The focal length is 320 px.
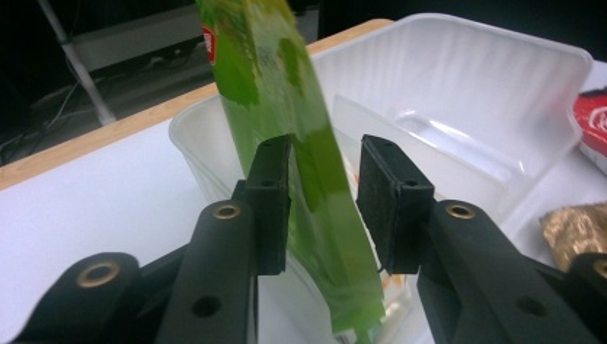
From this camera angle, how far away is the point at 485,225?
0.071 metres

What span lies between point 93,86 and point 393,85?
150.5 cm

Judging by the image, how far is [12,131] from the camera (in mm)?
1325

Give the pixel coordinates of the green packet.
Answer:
(302, 156)

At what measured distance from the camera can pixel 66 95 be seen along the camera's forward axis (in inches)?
64.19

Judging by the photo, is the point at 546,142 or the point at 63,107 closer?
the point at 546,142

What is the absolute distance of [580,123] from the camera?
24.6 cm

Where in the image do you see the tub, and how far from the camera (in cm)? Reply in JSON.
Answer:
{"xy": [505, 77], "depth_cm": 23.3}

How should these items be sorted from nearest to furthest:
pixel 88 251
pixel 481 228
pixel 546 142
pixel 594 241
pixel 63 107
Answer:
pixel 481 228 → pixel 594 241 → pixel 88 251 → pixel 546 142 → pixel 63 107

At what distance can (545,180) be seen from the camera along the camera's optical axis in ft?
0.812

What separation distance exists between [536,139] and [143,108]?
167.2 cm

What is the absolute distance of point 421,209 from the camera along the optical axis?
80 mm

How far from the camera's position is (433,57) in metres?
0.267

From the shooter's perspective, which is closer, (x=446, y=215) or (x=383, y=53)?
(x=446, y=215)

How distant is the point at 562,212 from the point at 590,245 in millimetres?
25

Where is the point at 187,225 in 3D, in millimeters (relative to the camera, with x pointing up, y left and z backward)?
(-38, 84, -226)

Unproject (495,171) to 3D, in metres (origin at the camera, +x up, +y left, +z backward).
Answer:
(0.001, -0.156, -0.255)

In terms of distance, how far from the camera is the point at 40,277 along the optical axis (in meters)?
0.200

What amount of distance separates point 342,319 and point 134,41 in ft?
5.429
